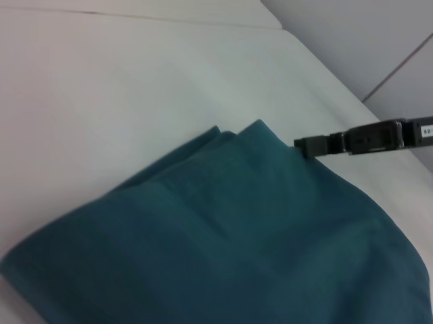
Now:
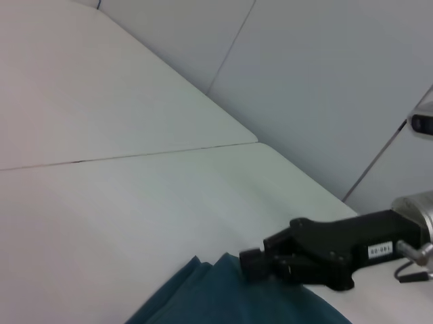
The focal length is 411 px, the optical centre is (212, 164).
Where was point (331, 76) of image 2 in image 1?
out of view
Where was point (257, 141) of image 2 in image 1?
[282, 28]
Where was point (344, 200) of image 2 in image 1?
[363, 103]
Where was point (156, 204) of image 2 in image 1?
[171, 71]
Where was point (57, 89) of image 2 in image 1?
out of view
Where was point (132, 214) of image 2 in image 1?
[144, 76]
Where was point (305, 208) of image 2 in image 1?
[324, 102]
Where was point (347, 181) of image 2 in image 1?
[370, 81]
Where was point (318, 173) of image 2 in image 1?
[341, 69]
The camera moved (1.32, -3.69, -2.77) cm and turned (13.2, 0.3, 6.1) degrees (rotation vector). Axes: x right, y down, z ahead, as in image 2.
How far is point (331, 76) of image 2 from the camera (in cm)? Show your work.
Match in image 1: out of view, so can't triangulate
Depth by eye ≈ 78.7 cm
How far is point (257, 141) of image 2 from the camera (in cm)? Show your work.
Match in image 1: (282, 28)
Lens distortion: small
Corrected for the turn = (282, 28) rotated by (-13.2, -0.3, -6.1) degrees = (267, 121)
Disparity in y = 121 − 141 = -20 px
Pixels from centre = 121 − 164 = -43 px
Depth = (focal length × move down − pixels from centre × move ahead) / disparity = (411 × (-3.69) − (-43) × (-2.77)) / (-20) = (-1516.59 − 119.11) / (-20) = -1635.7 / (-20) = 81.8 cm
